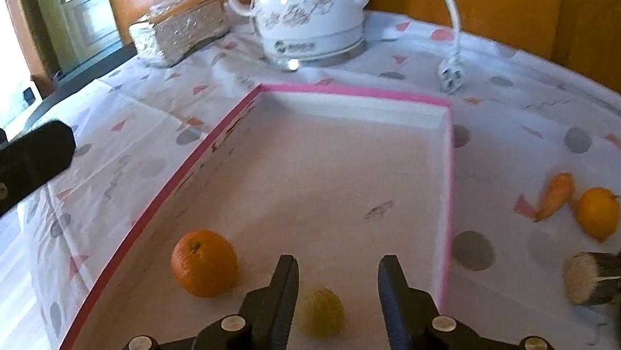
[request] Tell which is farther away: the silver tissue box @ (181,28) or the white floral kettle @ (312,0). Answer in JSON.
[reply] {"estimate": "silver tissue box"}
